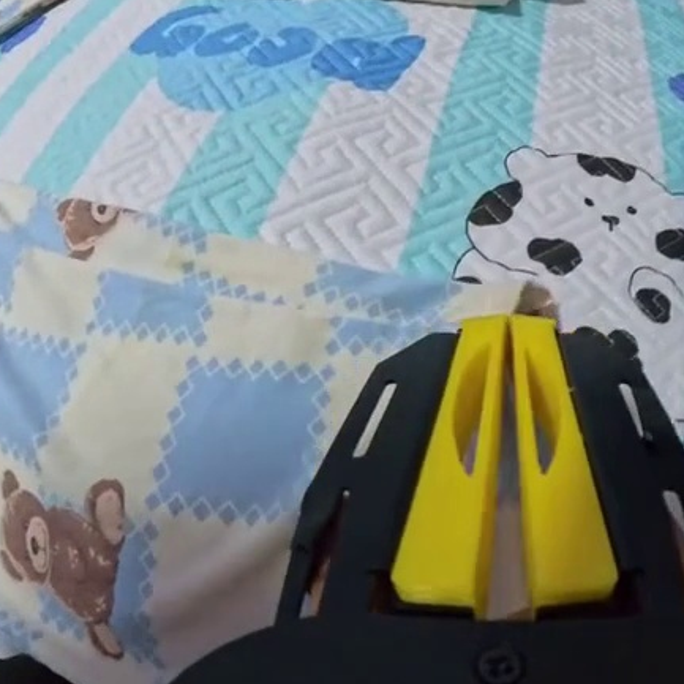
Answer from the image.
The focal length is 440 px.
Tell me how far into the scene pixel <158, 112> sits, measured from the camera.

26.7 centimetres

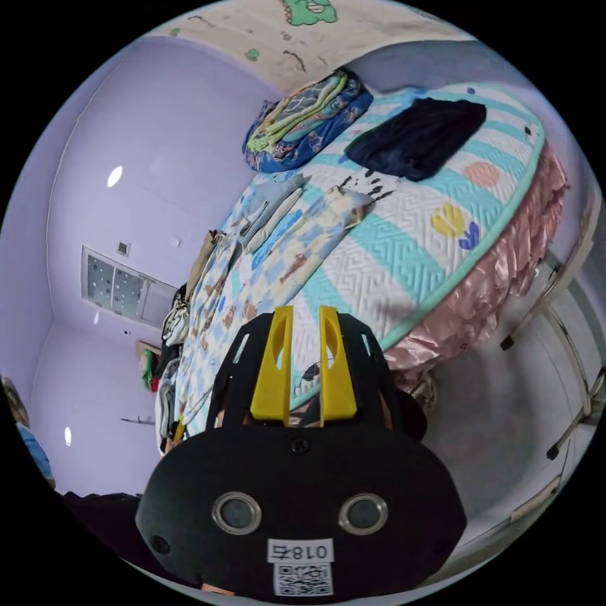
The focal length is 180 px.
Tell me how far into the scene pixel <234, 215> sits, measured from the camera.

117.4 centimetres

